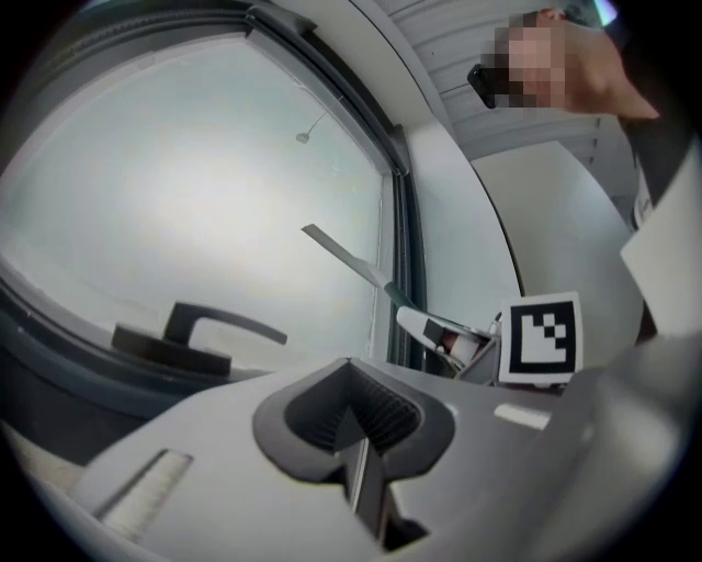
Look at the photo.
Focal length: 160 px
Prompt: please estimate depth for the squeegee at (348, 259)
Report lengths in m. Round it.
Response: 0.28 meters.

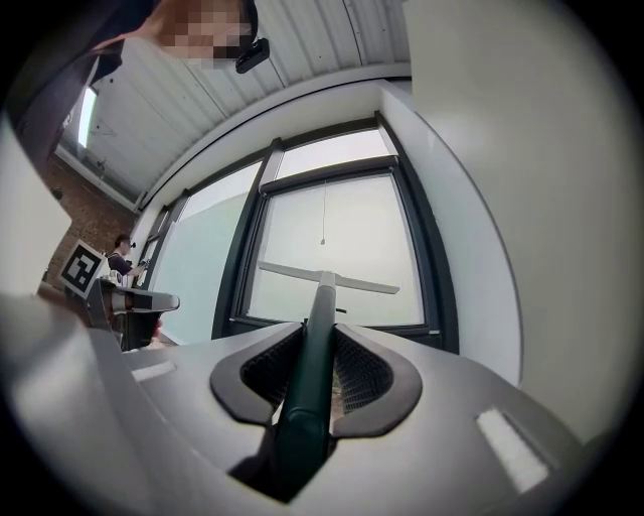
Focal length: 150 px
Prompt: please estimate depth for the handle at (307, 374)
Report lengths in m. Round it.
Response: 0.07 meters.

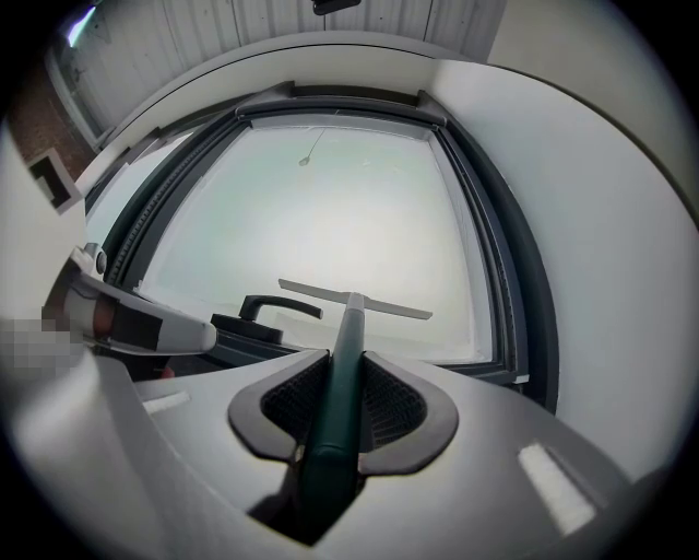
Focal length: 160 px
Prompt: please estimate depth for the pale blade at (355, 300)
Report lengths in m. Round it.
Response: 0.16 meters.

